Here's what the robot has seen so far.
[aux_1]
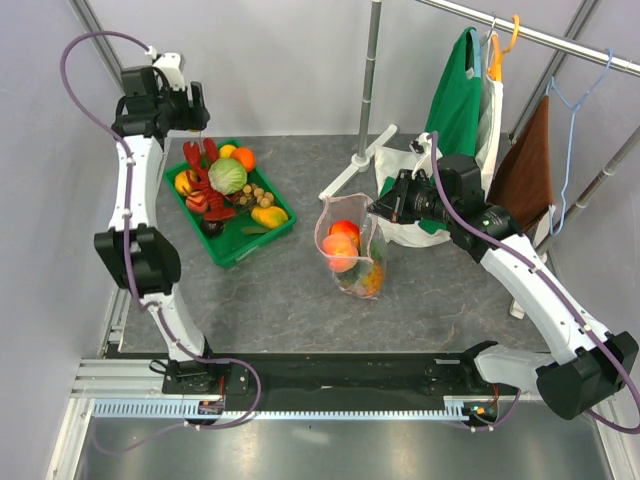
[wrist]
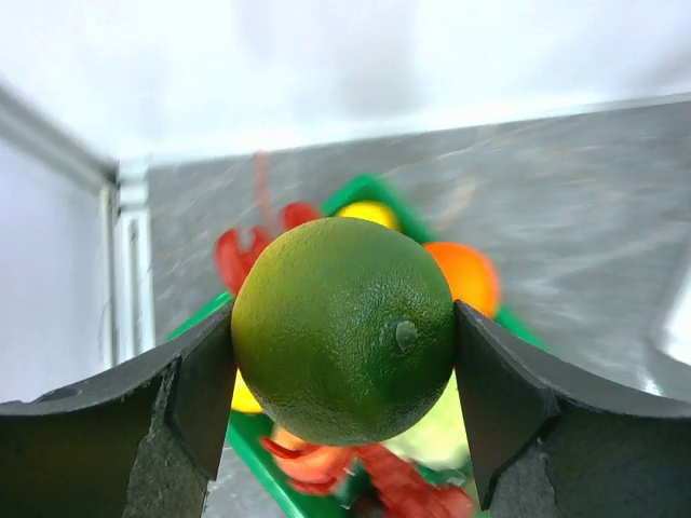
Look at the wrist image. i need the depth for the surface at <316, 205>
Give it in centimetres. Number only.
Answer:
45.1
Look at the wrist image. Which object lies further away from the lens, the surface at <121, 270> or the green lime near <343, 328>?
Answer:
surface at <121, 270>
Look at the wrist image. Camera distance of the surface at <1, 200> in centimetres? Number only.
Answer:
34.3
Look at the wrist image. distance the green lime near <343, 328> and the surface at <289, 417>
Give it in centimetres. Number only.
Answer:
3.1
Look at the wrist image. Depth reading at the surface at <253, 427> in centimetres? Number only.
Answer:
35.9
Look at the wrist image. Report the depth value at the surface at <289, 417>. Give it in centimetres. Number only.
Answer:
11.9
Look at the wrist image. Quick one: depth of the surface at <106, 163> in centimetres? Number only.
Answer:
46.8
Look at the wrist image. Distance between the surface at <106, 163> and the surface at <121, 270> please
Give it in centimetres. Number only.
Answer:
12.1
